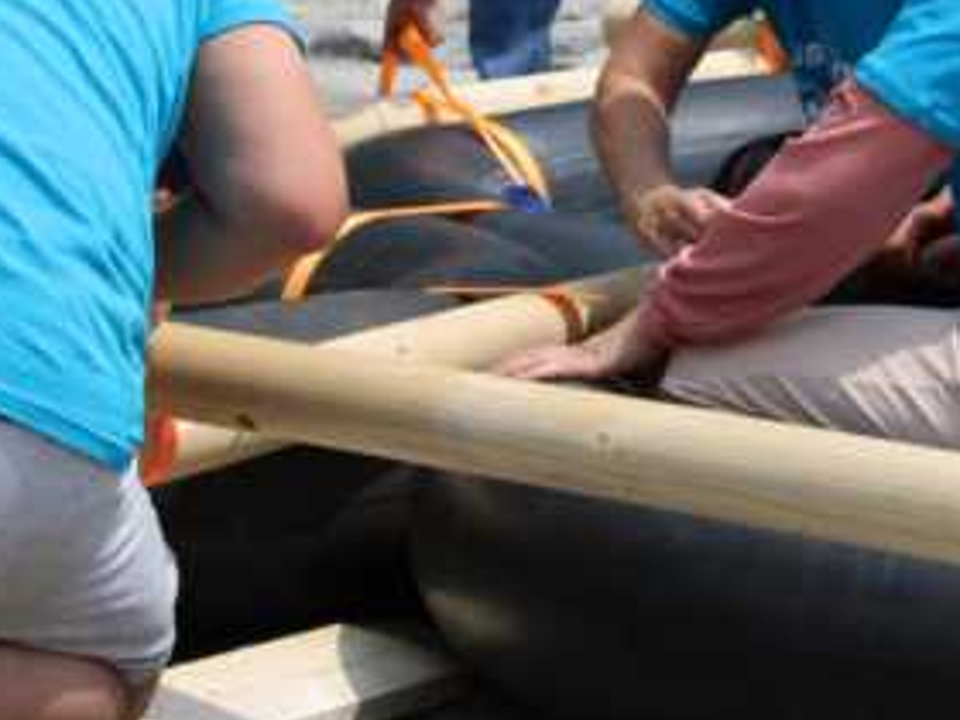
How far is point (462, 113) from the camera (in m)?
5.066
